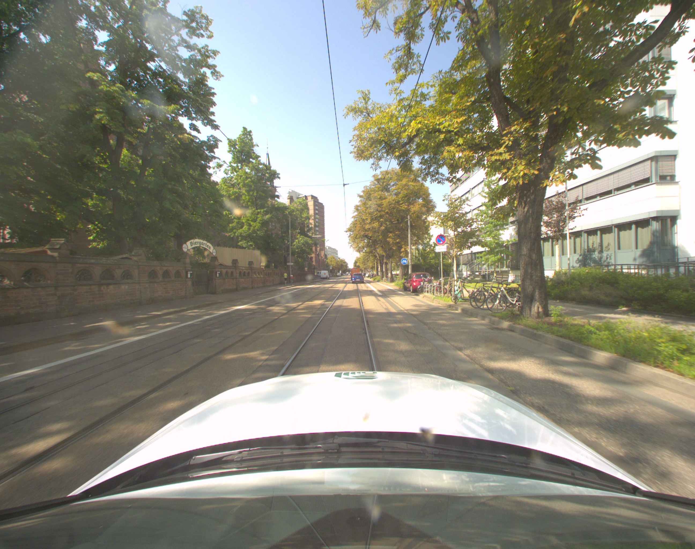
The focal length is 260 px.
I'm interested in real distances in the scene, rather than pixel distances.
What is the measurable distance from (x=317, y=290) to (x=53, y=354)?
18175mm

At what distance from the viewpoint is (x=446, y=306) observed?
1168 cm

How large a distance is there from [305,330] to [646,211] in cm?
1877

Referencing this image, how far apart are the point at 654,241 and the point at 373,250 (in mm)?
39071

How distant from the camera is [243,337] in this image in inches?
250

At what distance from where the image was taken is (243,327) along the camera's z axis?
7.66 m

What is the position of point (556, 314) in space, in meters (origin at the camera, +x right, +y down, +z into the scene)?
(6.12, 1.21, 7.79)

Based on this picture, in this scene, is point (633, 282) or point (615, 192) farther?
point (615, 192)

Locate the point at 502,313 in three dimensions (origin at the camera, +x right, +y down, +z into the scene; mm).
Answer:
(4699, 1254, 8133)

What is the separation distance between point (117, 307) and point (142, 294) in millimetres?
1430

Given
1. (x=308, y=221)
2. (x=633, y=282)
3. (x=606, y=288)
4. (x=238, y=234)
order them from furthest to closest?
(x=308, y=221)
(x=238, y=234)
(x=606, y=288)
(x=633, y=282)

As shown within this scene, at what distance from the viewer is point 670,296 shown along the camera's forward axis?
7683 millimetres

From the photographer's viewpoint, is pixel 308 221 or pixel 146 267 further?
pixel 308 221

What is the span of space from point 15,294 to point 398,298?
1479 cm

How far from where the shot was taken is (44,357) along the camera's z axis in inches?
210

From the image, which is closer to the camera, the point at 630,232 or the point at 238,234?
the point at 630,232

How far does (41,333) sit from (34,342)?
2.87ft

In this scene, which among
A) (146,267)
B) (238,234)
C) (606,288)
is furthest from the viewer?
(238,234)

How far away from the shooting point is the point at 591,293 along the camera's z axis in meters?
10.2

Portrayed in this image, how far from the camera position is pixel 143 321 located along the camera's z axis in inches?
385

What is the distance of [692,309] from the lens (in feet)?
24.2

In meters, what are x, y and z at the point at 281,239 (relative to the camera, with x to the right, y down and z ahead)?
(-13.04, -6.10, 47.66)

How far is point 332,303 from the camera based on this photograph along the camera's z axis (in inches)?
518
